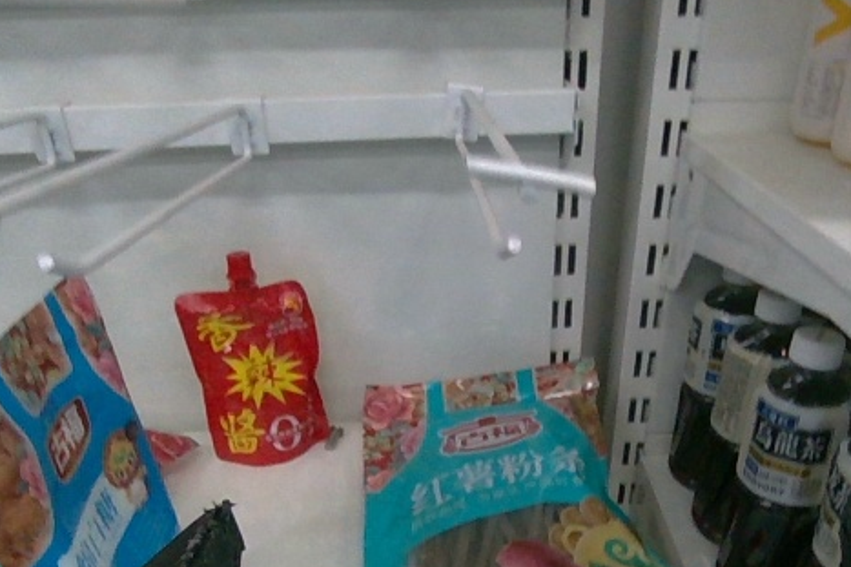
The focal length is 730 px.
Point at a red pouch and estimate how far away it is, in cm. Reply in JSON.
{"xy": [254, 341], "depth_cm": 55.5}
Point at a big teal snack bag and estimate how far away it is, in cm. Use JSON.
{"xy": [35, 438], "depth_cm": 30.9}
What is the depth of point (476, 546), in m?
0.45
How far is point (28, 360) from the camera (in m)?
0.32
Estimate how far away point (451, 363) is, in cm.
63.5
